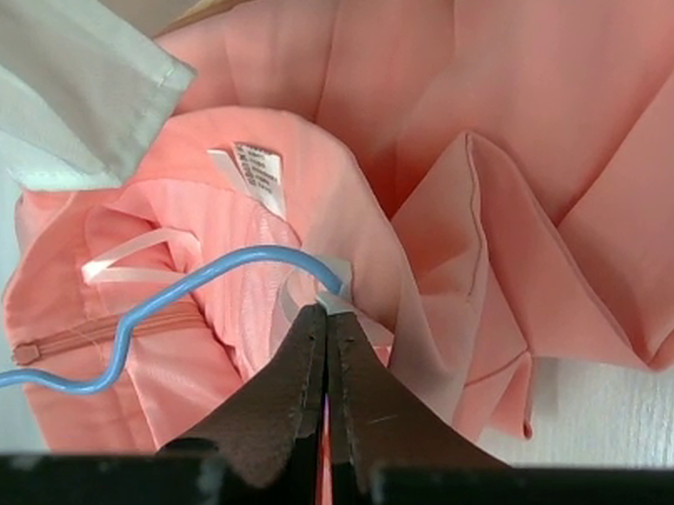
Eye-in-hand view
The depth of the point at (487,4) is 21.4 cm.
The depth of the point at (593,240) is 21.5 cm.
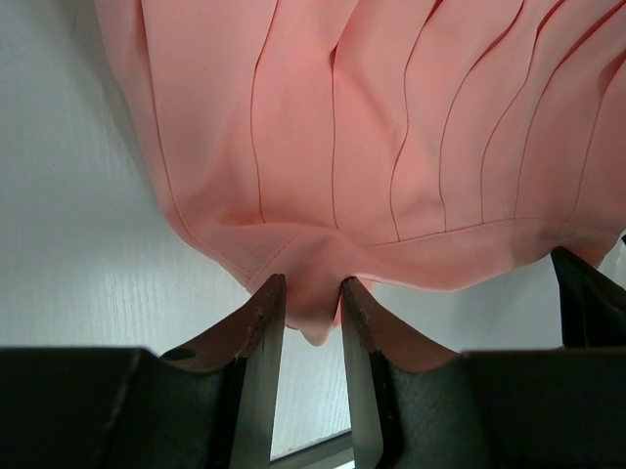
The depth of the point at (337,247) is 17.0 cm.
The depth of the point at (22,162) is 13.5 cm.
